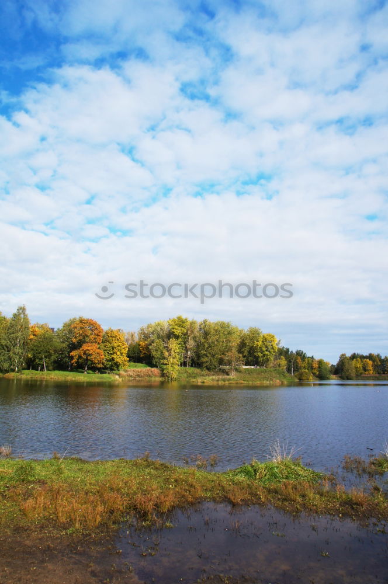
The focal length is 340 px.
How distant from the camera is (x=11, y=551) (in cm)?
957

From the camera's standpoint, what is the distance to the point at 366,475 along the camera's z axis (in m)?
18.9

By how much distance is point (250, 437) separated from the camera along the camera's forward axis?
93.8ft

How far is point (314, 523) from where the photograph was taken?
489 inches

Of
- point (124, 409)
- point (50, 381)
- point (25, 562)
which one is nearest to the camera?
point (25, 562)

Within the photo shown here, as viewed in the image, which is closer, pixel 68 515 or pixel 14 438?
pixel 68 515

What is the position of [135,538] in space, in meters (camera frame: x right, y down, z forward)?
(-1.87, 7.90, 10.93)

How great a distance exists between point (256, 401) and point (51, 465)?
140 feet

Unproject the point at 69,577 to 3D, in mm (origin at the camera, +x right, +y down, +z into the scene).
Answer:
(-3156, 7221, 8617)

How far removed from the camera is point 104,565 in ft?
30.4

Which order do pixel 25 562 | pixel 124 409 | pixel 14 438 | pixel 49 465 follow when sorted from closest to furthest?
pixel 25 562 → pixel 49 465 → pixel 14 438 → pixel 124 409

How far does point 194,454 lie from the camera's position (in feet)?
74.8

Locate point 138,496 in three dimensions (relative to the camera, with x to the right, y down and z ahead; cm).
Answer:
(-221, 809, 1350)

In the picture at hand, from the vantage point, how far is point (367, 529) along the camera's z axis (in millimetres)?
12023

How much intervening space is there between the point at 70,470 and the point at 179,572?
9474 mm

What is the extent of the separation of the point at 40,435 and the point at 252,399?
128 feet

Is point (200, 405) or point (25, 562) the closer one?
point (25, 562)

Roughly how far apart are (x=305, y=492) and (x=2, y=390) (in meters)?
52.2

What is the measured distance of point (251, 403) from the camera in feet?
171

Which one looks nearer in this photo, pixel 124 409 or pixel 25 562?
pixel 25 562

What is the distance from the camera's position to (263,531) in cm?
1166

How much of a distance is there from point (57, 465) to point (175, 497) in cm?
702

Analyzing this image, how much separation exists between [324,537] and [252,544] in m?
2.53
